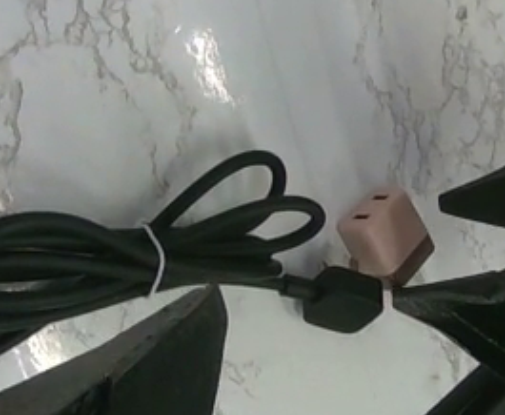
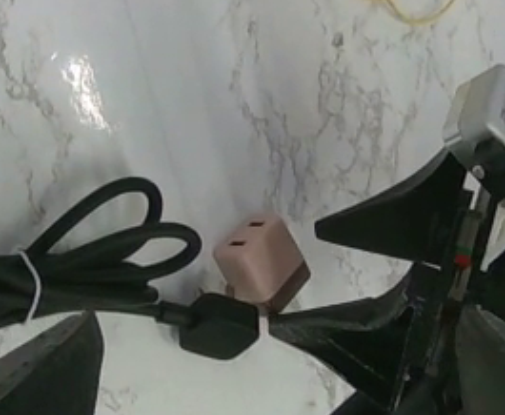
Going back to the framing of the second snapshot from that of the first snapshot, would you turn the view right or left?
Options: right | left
right
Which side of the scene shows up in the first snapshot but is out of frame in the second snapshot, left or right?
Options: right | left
left
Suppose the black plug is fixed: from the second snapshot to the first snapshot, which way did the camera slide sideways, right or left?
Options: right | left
left
